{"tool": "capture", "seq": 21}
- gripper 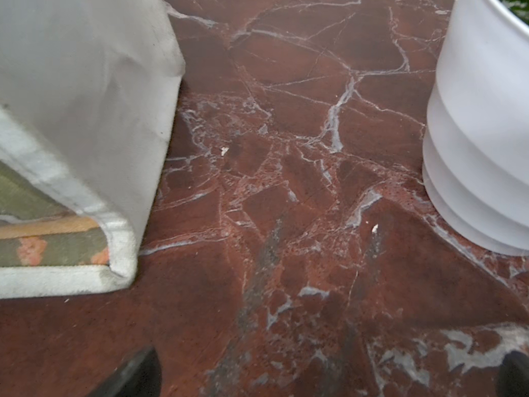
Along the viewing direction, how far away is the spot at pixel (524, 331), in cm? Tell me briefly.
15.5 centimeters or so.
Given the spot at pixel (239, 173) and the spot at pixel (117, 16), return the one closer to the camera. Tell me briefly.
The spot at pixel (117, 16), it seems.
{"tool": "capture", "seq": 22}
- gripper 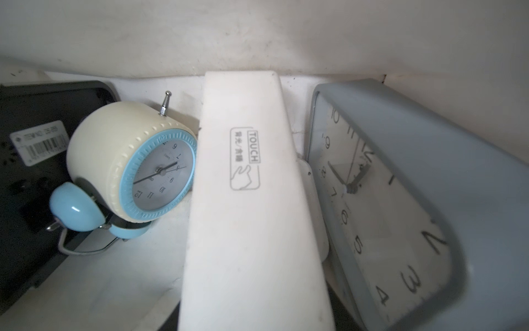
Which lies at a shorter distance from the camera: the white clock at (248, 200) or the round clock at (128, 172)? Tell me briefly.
The closer one is the white clock.
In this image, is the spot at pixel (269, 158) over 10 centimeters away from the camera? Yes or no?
no
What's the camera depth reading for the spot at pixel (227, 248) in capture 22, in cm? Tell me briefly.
That's 6.2 centimeters.
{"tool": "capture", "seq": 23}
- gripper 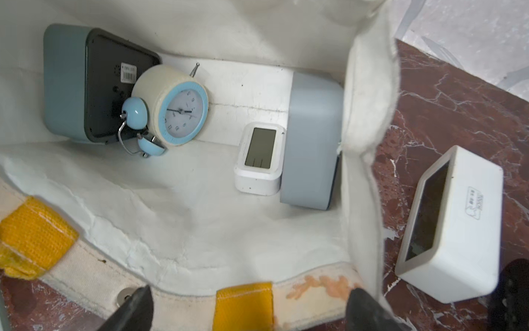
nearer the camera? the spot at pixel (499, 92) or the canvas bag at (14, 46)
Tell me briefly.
The canvas bag at (14, 46), it seems.
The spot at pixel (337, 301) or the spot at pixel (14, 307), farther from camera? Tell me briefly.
The spot at pixel (14, 307) is farther.
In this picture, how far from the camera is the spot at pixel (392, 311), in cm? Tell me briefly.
Roughly 25.5 centimeters from the viewpoint.
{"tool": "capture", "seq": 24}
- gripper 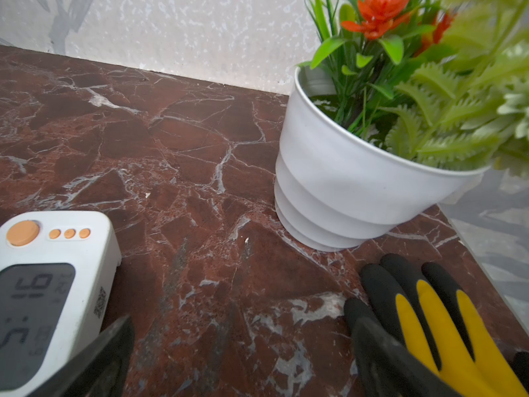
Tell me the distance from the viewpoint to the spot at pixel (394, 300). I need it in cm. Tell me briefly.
I'd say 17.6 centimeters.
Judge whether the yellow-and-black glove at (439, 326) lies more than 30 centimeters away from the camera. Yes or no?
no
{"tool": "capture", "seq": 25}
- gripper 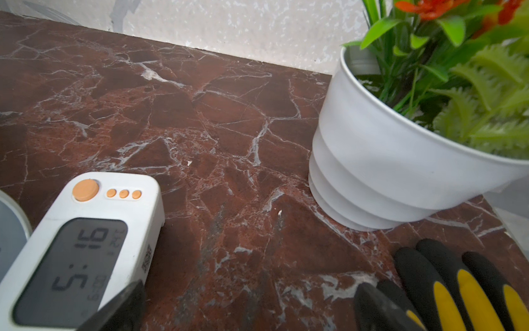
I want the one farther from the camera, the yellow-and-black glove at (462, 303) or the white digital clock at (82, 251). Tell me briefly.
I think the yellow-and-black glove.
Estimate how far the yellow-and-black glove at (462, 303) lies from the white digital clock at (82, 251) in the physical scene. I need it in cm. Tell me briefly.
About 25.1 centimeters apart.
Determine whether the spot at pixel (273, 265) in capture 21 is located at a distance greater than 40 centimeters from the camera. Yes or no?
no
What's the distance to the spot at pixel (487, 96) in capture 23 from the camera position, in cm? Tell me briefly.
Maybe 44.3 centimeters.
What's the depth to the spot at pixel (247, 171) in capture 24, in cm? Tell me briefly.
The camera is 25.6 centimeters from the spot at pixel (247, 171) in capture 24.
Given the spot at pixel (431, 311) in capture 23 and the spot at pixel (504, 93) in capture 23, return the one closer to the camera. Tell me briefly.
The spot at pixel (431, 311) in capture 23, it seems.
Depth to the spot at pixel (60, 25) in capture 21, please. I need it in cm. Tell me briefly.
Roughly 14.0 centimeters.
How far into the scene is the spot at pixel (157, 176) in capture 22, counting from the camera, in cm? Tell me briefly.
Around 14.1 centimeters.
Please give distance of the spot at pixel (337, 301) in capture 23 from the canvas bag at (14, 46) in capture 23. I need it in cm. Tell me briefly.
Approximately 29.5 centimeters.
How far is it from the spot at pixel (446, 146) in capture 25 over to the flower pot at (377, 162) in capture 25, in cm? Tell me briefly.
Roughly 3.3 centimeters in a straight line.
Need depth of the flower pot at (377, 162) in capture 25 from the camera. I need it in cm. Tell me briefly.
Close to 13.4 centimeters.
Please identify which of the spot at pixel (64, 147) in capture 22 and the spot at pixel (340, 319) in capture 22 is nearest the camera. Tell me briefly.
Closer: the spot at pixel (340, 319) in capture 22
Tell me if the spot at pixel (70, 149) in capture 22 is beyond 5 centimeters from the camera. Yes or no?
yes
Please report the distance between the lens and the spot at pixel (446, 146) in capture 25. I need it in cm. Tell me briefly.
10.8 centimeters, roughly.
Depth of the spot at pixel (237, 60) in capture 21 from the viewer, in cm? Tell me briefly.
It's about 26.8 centimeters away.
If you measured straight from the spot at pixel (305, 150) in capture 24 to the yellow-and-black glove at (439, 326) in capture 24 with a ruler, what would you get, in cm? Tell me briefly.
Best guess: 14.8 centimeters.
